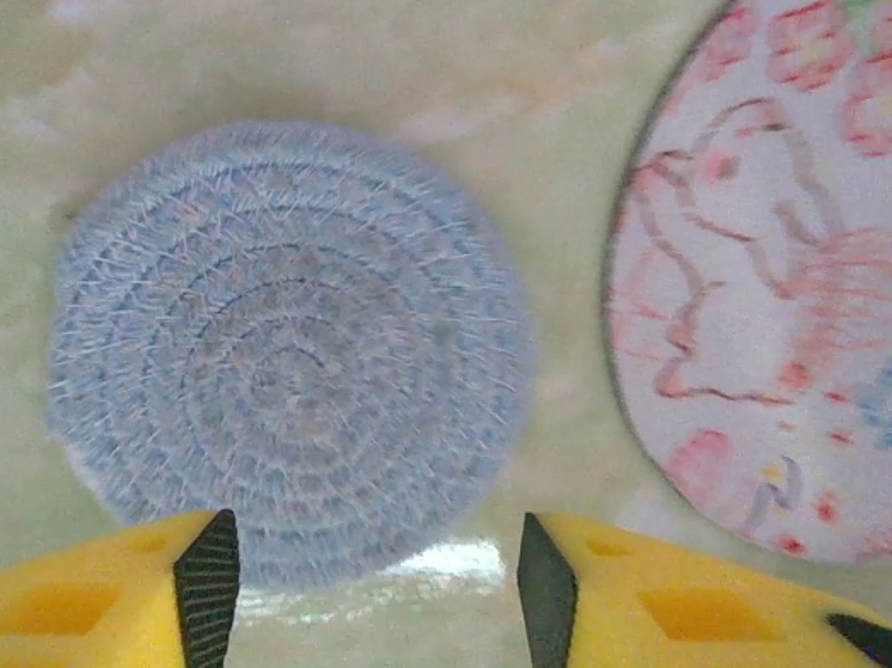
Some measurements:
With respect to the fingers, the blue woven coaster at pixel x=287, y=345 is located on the left.
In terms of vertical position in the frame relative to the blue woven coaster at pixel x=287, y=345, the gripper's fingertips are further down.
